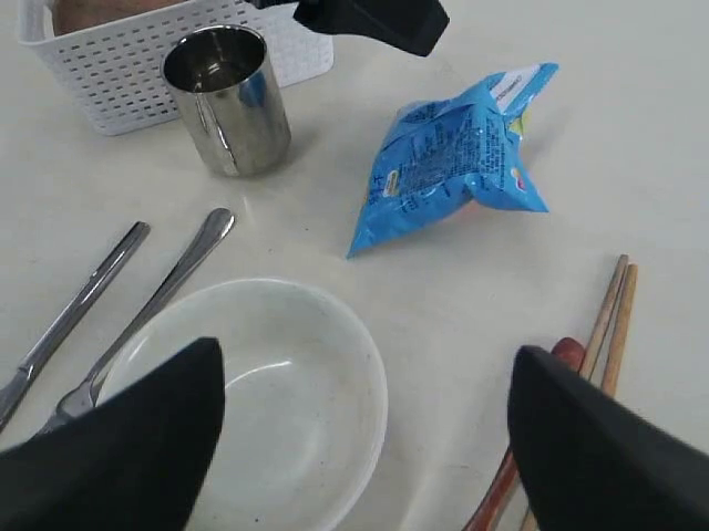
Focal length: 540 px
Input: How much extra distance from the camera does the point at [576, 243] have compared with the point at [318, 330] (inches)? Leave out the unit.
Output: 2.1
Input: checking depth order, the point at [16, 455] or the point at [678, 106] nearer the camera?
Output: point at [16, 455]
Input: Which one is closer to the lens, the point at [533, 101] or the point at [122, 468], in this image?
Output: point at [122, 468]
Input: Where along the depth axis is the point at [43, 471], counting from the camera (inches)? Leave out the unit.
Output: 2.5
Input: How far is the point at [122, 468] located from the point at [43, 471] (inches)? Leave out the unit.
Output: 0.4
Input: The point at [576, 243] to the point at [533, 101], how far (inches)? Leave out the unit.
Output: 4.9
